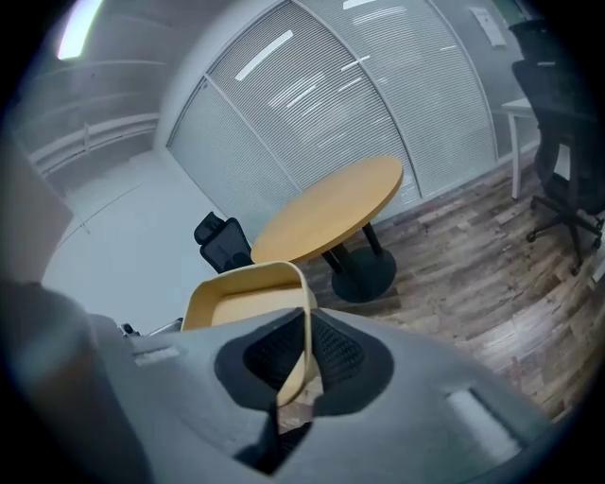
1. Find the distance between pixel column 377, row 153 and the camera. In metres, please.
1.25 metres.
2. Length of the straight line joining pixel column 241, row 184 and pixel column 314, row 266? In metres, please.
1.43 metres.
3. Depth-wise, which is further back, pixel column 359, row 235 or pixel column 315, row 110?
Pixel column 359, row 235.
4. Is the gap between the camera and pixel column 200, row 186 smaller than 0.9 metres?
No.
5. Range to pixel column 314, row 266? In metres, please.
1.85 metres.
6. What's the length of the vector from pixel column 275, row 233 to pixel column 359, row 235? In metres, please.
1.23 metres.
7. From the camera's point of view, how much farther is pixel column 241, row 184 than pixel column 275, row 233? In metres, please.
0.79 metres.
